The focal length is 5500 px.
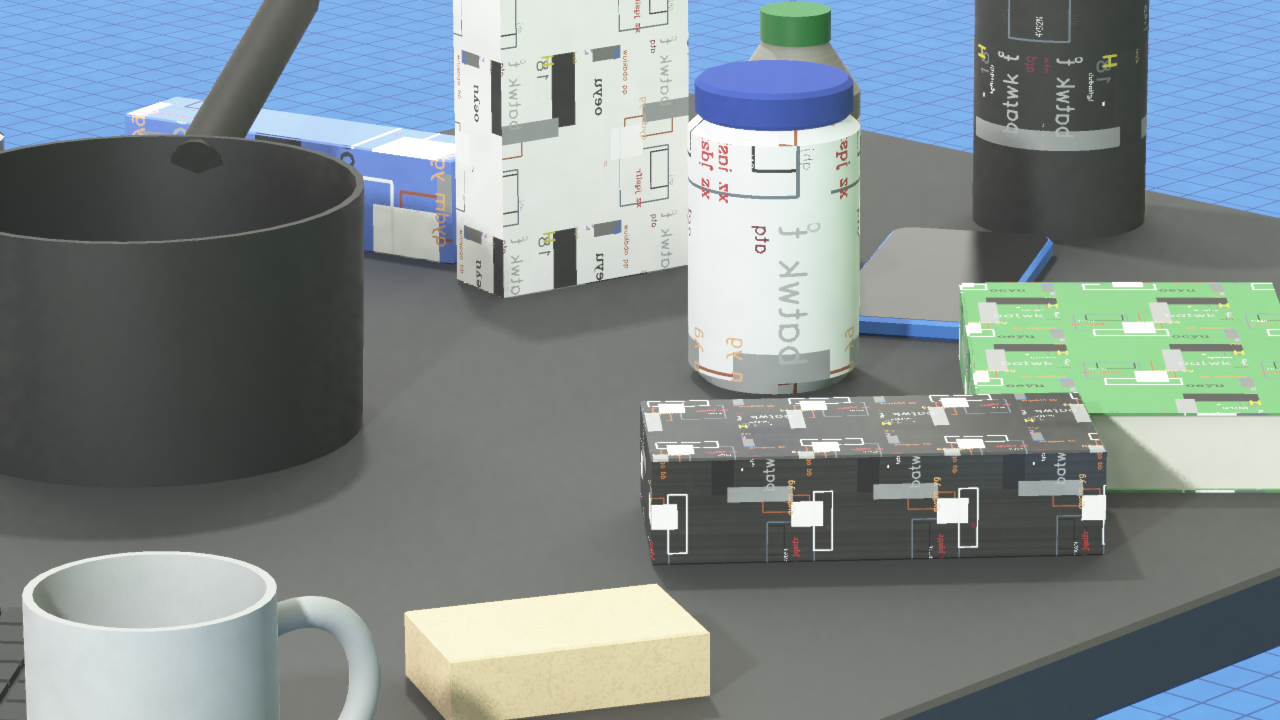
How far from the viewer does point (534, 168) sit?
2.301m

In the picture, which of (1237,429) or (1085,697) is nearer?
(1085,697)

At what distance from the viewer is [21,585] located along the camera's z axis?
76.63 inches

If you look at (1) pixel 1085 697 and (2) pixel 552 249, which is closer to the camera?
(1) pixel 1085 697

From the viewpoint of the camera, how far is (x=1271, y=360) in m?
2.102

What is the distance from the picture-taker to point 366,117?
227.68 inches

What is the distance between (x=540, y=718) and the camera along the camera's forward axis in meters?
1.810

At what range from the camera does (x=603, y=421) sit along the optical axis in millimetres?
2136

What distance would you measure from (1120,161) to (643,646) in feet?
2.106

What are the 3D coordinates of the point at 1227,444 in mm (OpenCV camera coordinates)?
(218, 31, 2041)

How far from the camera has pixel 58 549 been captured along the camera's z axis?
198.6cm

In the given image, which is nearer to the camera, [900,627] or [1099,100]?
[900,627]

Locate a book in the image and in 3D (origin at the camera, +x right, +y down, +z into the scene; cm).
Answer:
(1143,373), at (19.1, 0.5, 208.6)

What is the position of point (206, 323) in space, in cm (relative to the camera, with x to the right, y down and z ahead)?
(-16.1, -1.4, 204.3)

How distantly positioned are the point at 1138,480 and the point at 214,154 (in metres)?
0.402

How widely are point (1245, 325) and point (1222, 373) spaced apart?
0.069m

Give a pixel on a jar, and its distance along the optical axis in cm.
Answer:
(773, 227), 214.6 cm

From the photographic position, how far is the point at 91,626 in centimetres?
163.9

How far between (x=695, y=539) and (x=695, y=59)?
4.093 metres
